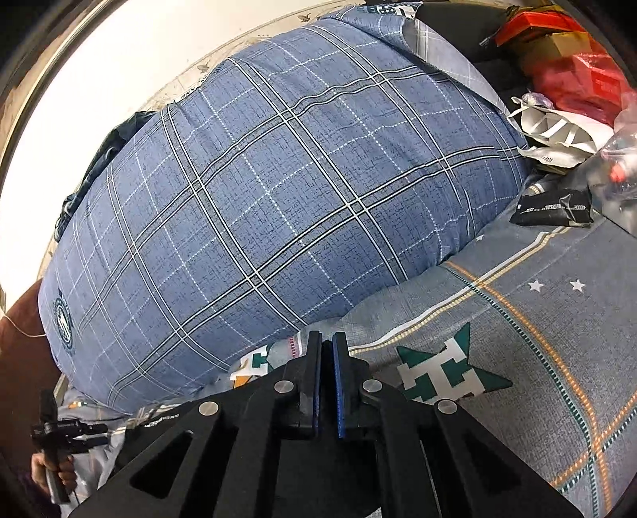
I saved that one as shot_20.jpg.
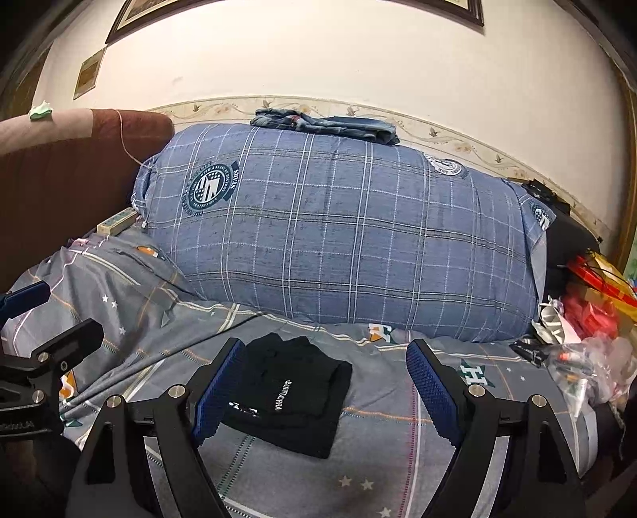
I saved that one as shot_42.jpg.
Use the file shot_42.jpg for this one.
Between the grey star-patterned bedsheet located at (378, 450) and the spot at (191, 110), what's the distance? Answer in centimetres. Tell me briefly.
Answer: I'd say 117.2 centimeters.
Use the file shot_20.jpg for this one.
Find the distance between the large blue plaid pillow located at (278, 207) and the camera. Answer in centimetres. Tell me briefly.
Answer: 28.7 centimeters or so.
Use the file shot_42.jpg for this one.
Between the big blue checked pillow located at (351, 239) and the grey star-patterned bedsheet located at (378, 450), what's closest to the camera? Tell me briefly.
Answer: The grey star-patterned bedsheet is nearer the lens.
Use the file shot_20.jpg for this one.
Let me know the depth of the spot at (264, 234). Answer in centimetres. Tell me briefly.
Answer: Maybe 29.5 centimeters.
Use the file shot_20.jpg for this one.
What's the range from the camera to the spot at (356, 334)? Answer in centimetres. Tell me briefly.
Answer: The spot at (356, 334) sits about 26.5 centimeters away.
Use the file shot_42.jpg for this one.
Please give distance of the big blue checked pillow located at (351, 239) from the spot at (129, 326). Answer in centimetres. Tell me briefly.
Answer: approx 53.1 centimeters
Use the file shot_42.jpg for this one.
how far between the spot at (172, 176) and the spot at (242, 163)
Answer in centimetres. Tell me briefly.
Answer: About 21.3 centimeters, straight-line.
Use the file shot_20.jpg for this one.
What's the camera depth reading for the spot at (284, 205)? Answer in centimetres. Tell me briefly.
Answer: The depth is 28.7 centimeters.
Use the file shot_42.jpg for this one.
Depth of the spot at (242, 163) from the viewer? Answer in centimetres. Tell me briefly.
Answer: 54.9 centimeters or so.
